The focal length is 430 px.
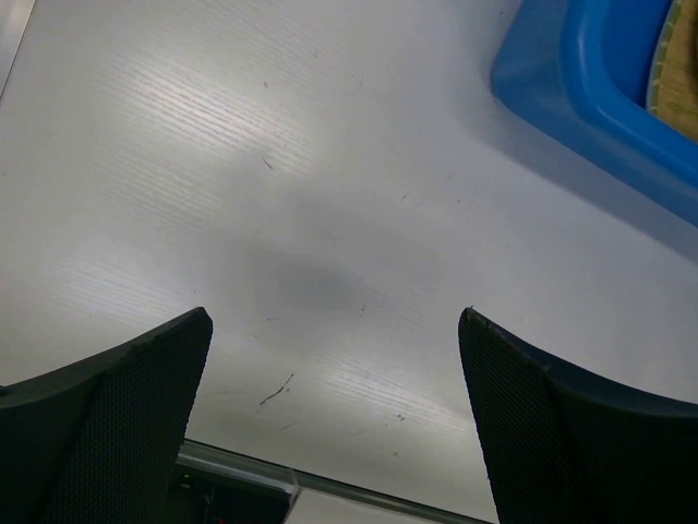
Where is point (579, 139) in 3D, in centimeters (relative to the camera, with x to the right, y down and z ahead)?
(17.9, -9.8, 32.9)

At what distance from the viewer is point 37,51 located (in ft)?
0.930

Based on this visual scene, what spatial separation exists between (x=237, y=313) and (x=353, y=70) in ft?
0.702

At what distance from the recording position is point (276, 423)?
0.386 m

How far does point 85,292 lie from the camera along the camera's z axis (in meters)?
0.325

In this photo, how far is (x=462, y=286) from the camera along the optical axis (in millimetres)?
392

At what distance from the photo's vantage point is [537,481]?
86mm

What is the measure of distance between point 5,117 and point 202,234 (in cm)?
14.8

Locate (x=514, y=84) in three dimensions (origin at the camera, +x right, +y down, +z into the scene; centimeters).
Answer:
(12.1, -13.3, 31.2)

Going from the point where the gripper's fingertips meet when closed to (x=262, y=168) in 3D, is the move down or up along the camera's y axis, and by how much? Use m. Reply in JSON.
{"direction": "up", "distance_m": 0.092}

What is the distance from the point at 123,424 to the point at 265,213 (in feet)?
0.850

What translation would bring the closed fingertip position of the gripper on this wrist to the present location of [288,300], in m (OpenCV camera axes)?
(-0.045, 0.012, 0.211)

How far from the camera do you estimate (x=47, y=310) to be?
322 mm

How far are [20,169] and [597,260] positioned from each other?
0.493m

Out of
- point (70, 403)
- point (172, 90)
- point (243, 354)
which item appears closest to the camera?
point (70, 403)

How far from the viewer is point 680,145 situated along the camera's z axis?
0.237 m

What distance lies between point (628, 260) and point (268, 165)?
0.363 meters

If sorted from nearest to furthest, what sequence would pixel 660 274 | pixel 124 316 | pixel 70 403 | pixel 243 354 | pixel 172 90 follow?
pixel 70 403 < pixel 172 90 < pixel 124 316 < pixel 243 354 < pixel 660 274

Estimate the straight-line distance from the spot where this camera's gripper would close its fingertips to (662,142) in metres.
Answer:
0.216

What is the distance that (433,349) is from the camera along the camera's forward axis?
402 millimetres

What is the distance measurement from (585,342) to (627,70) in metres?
0.258

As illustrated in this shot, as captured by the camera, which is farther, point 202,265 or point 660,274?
point 660,274

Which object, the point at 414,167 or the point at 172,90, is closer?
the point at 172,90

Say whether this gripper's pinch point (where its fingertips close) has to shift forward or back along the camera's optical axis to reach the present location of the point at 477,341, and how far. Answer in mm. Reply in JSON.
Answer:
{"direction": "back", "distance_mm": 24}

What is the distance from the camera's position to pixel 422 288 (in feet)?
1.260

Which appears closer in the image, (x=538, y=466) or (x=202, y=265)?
(x=538, y=466)

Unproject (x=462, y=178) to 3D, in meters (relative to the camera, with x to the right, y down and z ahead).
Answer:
(0.098, -0.075, 0.368)
